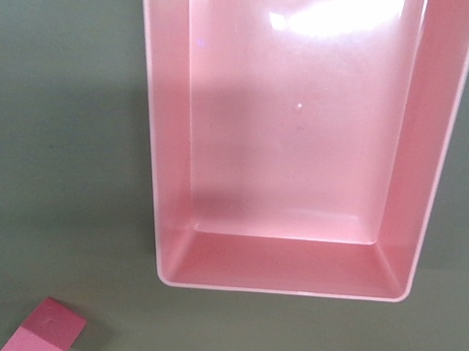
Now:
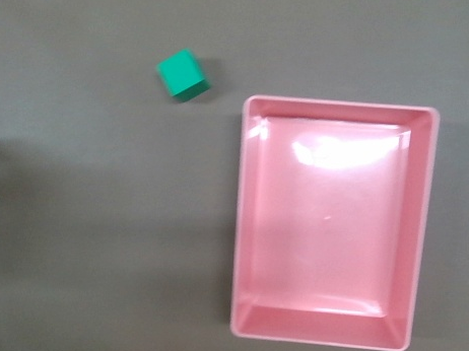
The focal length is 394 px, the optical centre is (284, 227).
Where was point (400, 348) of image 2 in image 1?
[398, 297]
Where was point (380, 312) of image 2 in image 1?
[370, 238]
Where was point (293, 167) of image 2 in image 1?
[246, 20]
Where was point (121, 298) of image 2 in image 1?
[8, 223]
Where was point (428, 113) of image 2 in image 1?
out of view
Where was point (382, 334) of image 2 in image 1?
[373, 275]
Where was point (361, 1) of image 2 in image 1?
out of view
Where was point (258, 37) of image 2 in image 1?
out of view
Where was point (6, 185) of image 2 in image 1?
out of view
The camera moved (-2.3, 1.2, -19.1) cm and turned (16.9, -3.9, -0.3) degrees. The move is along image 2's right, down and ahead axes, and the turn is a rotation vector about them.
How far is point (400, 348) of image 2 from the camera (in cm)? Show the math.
Same point in image 1: (398, 297)
Lens distortion: small
Corrected for the turn = (398, 297) rotated by (-16.9, 3.9, 0.3) degrees = (441, 432)
Shift in y = 432 - 348 = 84 px
Pixels from centre = 432 - 227 = 205 px
Depth = (focal length · move down - pixels from centre · move ahead) / shift = (394 · 1.2 - 205 · (-19.1)) / 84 = (472.8 - (-3915.5)) / 84 = 4388.3 / 84 = 52.2 cm
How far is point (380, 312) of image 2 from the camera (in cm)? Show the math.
Same point in image 1: (370, 238)
Lens distortion: small
Corrected for the turn = (370, 238) rotated by (-16.9, 3.9, 0.3) degrees = (404, 361)
Shift in y = 361 - 312 = 49 px
Pixels from centre = 361 - 227 = 134 px
Depth = (focal length · move down - pixels from centre · move ahead) / shift = (394 · 1.2 - 134 · (-19.1)) / 49 = (472.8 - (-2559.4)) / 49 = 3032.2 / 49 = 61.9 cm
